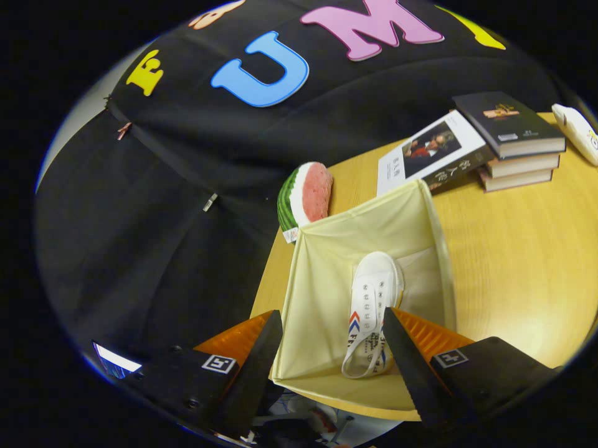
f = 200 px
Please report the distance between the lens and pixel (489, 235).
A: 117 millimeters
B: 227 millimeters
=> B: 227 millimeters
What's the 3D distance pixel (268, 302) to pixel (489, 235)?
A: 1095 millimeters
B: 618 millimeters
C: 1940 millimeters
=> B: 618 millimeters
In this image, which is closer: pixel (331, 369) or pixel (355, 330)?
A: pixel (331, 369)
B: pixel (355, 330)
=> A: pixel (331, 369)
What's the depth of pixel (268, 302) in this frame?
A: 890 millimeters
B: 600 millimeters
=> B: 600 millimeters
Compute the depth of pixel (346, 107) in camera coordinates.
A: 2613 millimeters
B: 1213 millimeters
C: 563 millimeters
=> C: 563 millimeters
Compute the depth of pixel (326, 369) in camera coordinates.
A: 89 millimeters
B: 143 millimeters
C: 230 millimeters
=> C: 230 millimeters
Work out how far pixel (170, 186) is from the camera's viewpoint.
A: 489 millimeters
B: 2773 millimeters
C: 872 millimeters
D: 1555 millimeters
=> C: 872 millimeters
